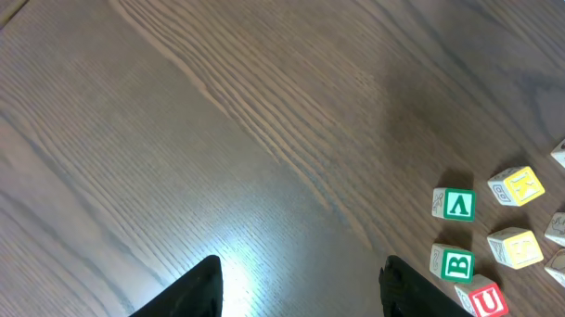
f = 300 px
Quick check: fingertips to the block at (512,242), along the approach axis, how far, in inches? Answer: Approx. 6.2 inches
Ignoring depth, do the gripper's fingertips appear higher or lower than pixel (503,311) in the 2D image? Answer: Higher
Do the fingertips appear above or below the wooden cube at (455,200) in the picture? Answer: Below
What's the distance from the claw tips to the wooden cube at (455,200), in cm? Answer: Approx. 25.3 centimeters
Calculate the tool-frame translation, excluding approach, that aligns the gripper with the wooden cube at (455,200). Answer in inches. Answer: Right 6.1 inches, down 3.4 inches
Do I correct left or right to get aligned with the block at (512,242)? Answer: Right
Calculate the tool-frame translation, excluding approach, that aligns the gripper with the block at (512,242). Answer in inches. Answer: Right 8.2 inches, down 4.8 inches
